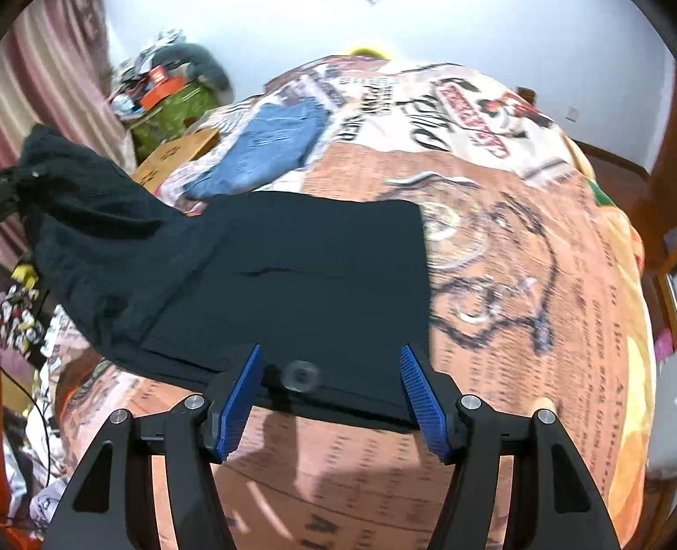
Depth comparison between the round button seen at <300, 374> and pixel <530, 427>: which is farther?
The round button seen at <300, 374>
Is it pixel <360, 405> or the black pants seen at <303, 276> that's closer to the camera?
Pixel <360, 405>
distance from camera to pixel <400, 164>, in cm? No need to be exact.
33 cm
In terms of distance from the camera, by what margin does the newspaper-print bedspread seen at <538, 263> exceed pixel <470, 433>, in cm? No need to be exact.
16 cm
